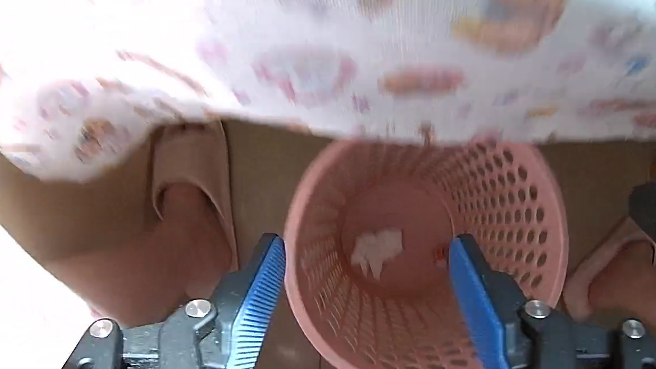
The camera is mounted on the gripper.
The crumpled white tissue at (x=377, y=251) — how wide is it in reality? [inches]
2.7in
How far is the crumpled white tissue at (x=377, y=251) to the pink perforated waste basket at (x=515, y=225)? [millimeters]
196mm
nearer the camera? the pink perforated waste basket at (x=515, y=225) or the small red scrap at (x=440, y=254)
the pink perforated waste basket
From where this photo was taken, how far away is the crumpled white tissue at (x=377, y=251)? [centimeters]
45.8cm
